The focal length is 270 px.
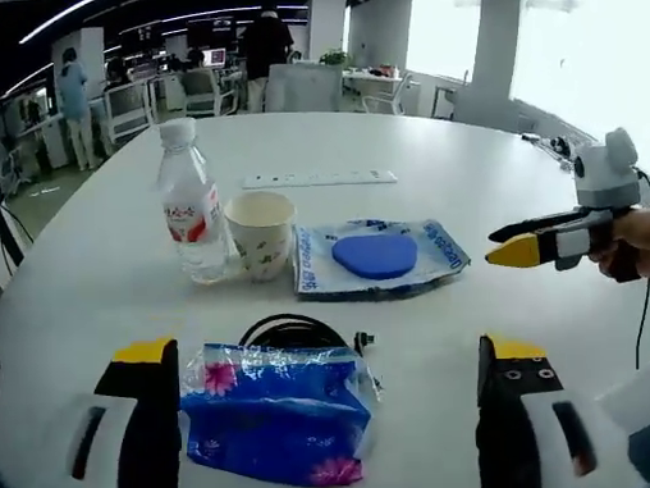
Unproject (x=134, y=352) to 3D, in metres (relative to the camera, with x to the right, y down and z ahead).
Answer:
(-0.073, 0.044, 0.079)

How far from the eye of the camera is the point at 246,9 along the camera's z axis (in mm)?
3968

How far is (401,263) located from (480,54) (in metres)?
3.152

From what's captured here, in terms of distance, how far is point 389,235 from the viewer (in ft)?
1.189

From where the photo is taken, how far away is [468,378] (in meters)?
0.208

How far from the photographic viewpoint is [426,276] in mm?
299

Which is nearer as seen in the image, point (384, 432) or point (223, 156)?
point (384, 432)

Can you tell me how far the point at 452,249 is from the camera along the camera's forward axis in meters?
0.325

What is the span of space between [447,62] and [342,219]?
3.743m

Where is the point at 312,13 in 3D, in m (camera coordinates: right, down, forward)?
(-0.281, -4.845, 4.170)

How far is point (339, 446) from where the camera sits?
0.147m

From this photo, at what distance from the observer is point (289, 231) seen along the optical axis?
27.0cm

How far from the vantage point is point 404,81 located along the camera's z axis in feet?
8.193

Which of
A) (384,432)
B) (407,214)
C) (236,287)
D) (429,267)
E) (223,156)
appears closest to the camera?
(384,432)

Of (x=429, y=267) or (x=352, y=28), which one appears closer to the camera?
(x=429, y=267)

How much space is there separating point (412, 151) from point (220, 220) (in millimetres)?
575

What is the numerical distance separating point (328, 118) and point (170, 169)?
791 millimetres

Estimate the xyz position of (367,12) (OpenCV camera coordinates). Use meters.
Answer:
(0.949, -5.109, 4.298)

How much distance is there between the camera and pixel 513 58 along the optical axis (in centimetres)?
166.1

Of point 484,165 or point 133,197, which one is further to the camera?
point 484,165

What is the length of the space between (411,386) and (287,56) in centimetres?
281.1

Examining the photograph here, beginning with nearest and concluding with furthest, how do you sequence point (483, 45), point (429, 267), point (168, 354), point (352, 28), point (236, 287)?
point (168, 354) < point (236, 287) < point (429, 267) < point (483, 45) < point (352, 28)

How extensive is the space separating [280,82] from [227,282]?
4.998ft
